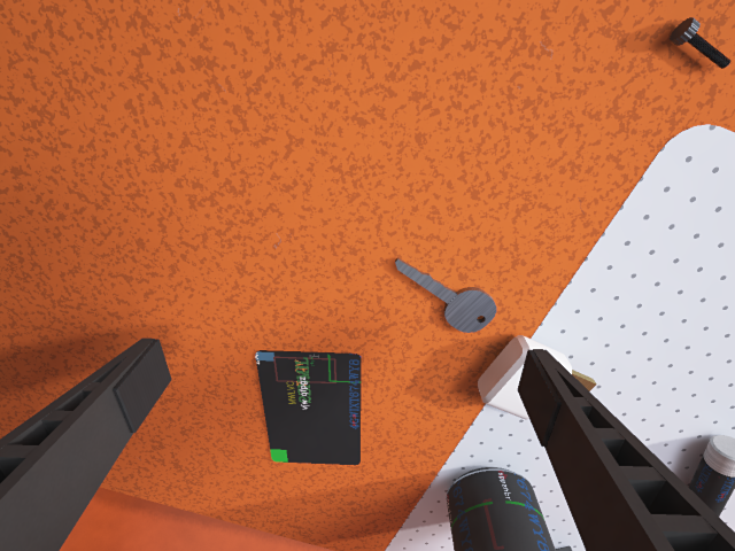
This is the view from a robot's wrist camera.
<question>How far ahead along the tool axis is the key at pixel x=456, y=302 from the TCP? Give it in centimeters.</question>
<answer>About 5.7 centimeters</answer>
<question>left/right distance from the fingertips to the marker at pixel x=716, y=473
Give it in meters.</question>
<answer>0.194 meters right</answer>
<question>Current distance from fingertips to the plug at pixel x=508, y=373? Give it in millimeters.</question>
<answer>About 94 millimeters</answer>
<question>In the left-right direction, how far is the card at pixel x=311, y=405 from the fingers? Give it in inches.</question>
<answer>1.0 inches left</answer>
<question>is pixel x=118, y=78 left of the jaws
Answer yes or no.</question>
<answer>Yes</answer>
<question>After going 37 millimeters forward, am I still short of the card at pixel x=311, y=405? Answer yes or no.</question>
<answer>Yes</answer>
